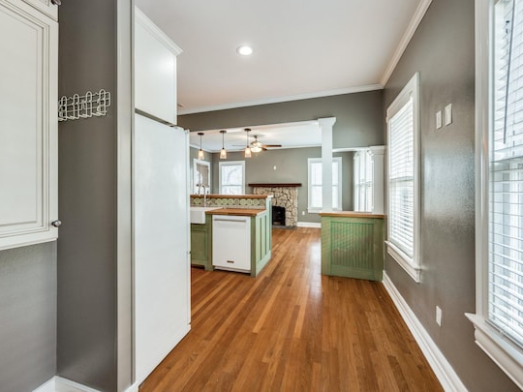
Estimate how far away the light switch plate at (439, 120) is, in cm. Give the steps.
Edge pixels: (438, 110), (438, 128)
True span ≈ 12.1 cm
Span in the image = 128 − 110 = 18 px
Focal length ≈ 240 px
Distance = focal length × true span / span in the image = 240 × 12.1 / 18 = 161.3 cm
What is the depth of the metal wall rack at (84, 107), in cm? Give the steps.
Edge pixels: (57, 108), (110, 101)
True span ≈ 29.2 cm
Span in the image = √((110 − 57)² + (108 − 101)²) = 53 px
Distance = focal length × true span / span in the image = 240 × 29.2 / 53 = 132.2 cm
